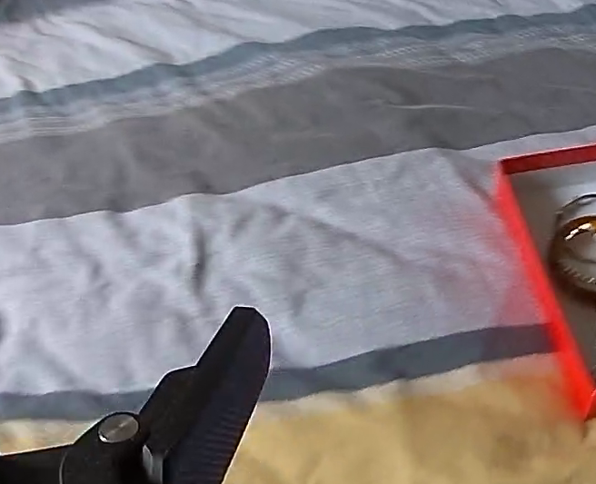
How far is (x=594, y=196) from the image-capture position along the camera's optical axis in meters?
0.391

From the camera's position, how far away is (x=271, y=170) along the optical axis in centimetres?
47.7

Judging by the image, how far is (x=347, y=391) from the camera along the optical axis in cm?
32.4

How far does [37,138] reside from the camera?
1.943ft

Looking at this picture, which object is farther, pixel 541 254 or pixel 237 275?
pixel 237 275

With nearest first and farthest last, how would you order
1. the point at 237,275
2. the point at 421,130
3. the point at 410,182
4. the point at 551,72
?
1. the point at 237,275
2. the point at 410,182
3. the point at 421,130
4. the point at 551,72

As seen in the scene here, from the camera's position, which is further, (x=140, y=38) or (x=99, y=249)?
(x=140, y=38)

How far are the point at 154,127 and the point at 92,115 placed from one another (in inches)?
4.07

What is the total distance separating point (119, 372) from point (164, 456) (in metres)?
0.307

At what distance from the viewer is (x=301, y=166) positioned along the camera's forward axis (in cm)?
47.3

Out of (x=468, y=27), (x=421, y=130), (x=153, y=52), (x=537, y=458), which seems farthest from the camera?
(x=153, y=52)

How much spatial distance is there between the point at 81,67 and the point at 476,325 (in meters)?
0.616

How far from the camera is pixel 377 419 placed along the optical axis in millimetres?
307

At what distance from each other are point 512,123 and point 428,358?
25.4 cm

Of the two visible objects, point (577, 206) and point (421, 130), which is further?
point (421, 130)

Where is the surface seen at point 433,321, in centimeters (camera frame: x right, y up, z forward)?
(8.4, -5.1, 34.5)

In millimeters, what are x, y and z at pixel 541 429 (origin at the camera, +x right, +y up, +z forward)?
(129, -109, 280)

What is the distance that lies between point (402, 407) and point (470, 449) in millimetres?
47

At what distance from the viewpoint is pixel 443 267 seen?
375 mm

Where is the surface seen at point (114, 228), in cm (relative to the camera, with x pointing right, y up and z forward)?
(-15.9, 0.8, 46.4)

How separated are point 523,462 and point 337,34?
52.7cm

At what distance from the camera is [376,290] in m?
0.370

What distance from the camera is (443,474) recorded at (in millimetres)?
274
